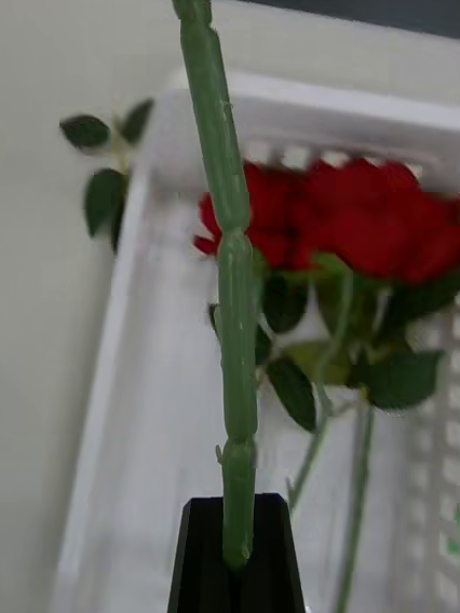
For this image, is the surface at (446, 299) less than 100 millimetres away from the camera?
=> nope
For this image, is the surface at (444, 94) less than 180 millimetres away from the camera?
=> nope
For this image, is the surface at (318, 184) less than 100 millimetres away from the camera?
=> nope
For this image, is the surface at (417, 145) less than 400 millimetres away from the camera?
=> yep
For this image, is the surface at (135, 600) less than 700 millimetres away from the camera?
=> yep
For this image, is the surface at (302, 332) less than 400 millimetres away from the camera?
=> yep
